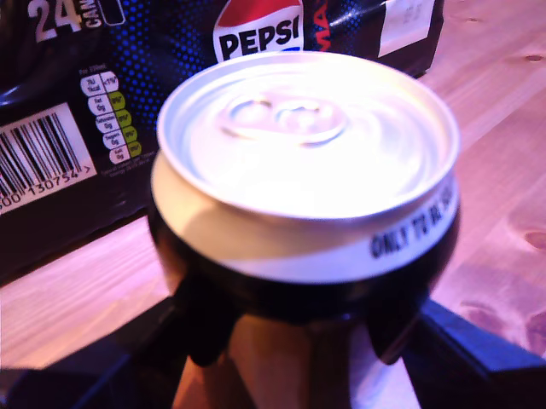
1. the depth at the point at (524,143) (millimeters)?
264
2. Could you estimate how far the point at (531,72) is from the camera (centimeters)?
34.4
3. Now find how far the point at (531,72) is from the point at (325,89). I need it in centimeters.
35.5
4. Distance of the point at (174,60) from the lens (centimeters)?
17.4
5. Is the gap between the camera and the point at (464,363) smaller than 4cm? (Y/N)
N.
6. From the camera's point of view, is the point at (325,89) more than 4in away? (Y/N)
N.
